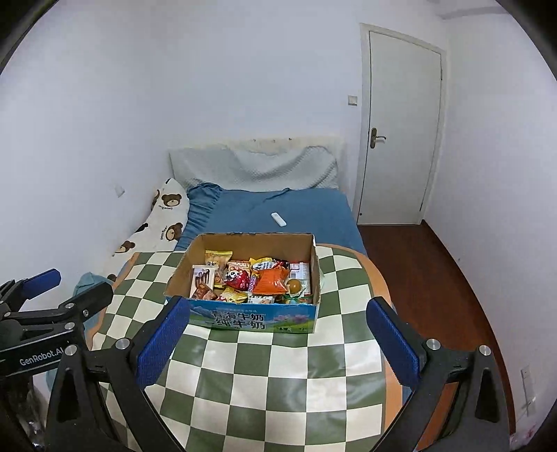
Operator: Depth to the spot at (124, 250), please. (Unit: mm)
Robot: Approximately 1179 mm.
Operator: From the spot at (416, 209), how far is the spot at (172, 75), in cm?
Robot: Approximately 281 cm.
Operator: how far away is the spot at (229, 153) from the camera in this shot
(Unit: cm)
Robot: Approximately 180 cm.
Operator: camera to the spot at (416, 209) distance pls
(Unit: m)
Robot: Approximately 2.06 m.
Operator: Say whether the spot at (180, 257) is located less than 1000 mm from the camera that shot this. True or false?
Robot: True.
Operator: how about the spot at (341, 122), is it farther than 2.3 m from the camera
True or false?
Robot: False.
